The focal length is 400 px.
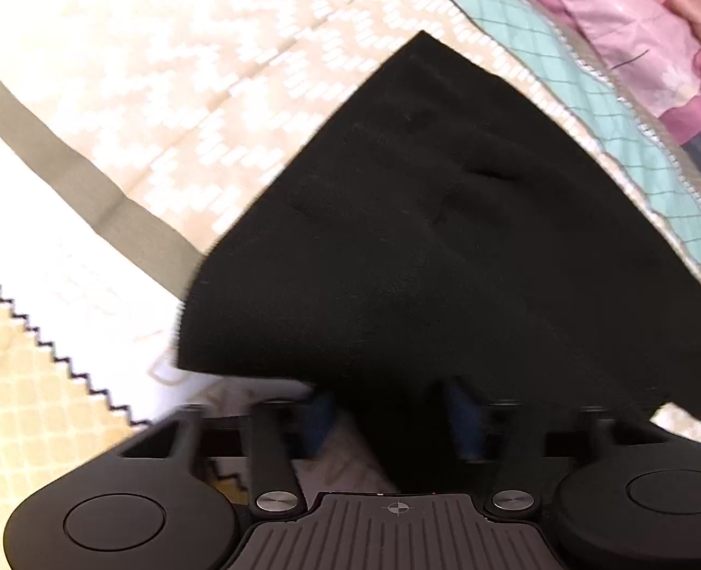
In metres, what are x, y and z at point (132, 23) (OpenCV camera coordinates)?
(-0.138, -0.157, 0.177)

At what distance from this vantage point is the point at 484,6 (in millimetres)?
257

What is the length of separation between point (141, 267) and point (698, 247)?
1.525 feet

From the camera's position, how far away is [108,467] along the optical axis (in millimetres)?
66

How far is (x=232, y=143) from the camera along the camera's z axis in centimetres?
18.1

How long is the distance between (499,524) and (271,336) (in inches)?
4.61

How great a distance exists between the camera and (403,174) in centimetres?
20.2

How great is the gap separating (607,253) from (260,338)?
23.8 centimetres

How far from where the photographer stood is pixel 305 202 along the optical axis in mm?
181

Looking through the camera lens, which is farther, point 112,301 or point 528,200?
point 528,200

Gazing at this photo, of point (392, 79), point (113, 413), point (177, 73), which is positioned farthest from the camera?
point (392, 79)

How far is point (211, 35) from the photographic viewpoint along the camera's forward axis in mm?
195

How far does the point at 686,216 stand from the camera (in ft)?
0.971

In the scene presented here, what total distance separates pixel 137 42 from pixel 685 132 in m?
0.946

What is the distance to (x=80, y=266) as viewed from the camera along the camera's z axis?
14.0 centimetres

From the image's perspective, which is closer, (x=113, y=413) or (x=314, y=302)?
(x=113, y=413)

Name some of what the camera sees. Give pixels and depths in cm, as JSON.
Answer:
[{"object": "cream patterned bedspread", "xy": [164, 84], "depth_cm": 17.8}]

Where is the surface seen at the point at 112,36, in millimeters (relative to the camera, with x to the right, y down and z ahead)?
(-146, -145, 172)
